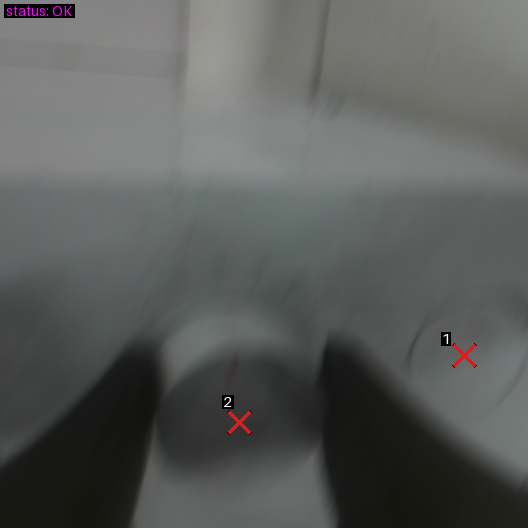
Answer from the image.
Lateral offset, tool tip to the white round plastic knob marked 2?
Right: 0.1 cm.

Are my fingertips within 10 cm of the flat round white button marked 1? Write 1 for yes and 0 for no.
1

